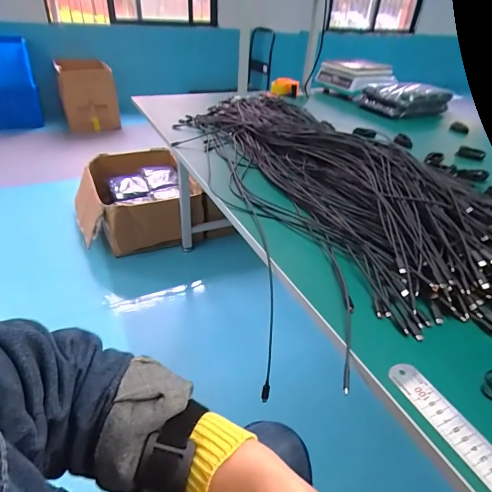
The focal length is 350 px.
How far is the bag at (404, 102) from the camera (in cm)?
146.1
